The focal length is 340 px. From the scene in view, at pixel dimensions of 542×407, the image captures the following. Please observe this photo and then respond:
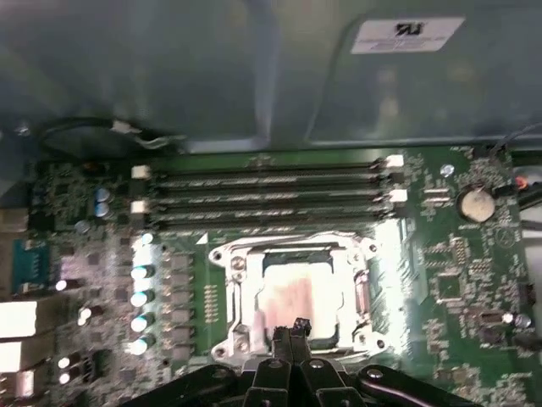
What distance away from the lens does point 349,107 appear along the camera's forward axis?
15.9cm

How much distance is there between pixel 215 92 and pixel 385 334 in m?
0.166

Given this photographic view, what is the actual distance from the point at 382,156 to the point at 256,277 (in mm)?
109

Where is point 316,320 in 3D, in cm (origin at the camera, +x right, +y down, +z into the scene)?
(2.7, 6.4, 19.3)

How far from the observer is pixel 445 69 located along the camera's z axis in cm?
12.7

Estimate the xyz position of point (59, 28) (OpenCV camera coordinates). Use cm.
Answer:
(-6.1, -5.2, 9.7)

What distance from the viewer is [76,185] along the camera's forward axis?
0.685 feet

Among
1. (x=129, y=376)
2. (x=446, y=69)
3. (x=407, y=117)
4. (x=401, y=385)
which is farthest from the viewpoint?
(x=129, y=376)

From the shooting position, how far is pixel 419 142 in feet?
0.698

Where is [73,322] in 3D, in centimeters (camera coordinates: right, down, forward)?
(-11.7, 6.8, 19.8)

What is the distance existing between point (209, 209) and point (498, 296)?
18.6cm

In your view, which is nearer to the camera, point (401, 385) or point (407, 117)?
point (401, 385)

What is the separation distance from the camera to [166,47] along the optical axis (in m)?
0.108

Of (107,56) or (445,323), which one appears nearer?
(107,56)

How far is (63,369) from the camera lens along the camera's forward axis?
0.601 feet

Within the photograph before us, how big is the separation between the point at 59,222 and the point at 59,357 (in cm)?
8.0

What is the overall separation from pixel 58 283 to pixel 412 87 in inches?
8.24

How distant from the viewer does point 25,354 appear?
17.2 cm

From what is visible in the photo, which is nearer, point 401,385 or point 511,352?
point 401,385

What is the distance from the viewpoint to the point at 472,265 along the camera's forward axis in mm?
207

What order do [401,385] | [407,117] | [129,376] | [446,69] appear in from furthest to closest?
[129,376] → [407,117] → [446,69] → [401,385]

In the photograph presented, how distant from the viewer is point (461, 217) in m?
0.210

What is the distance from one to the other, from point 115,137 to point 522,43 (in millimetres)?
183
